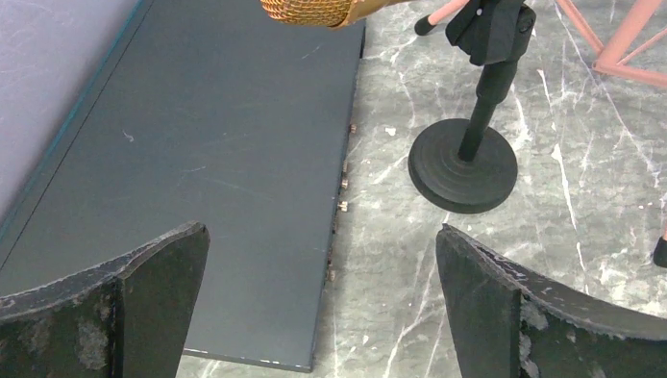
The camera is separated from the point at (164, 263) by 11.3 centimeters.
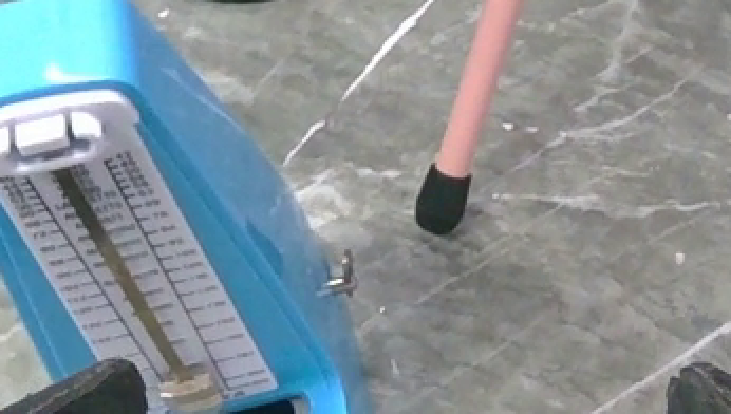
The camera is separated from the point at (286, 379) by 27.2 centimeters.
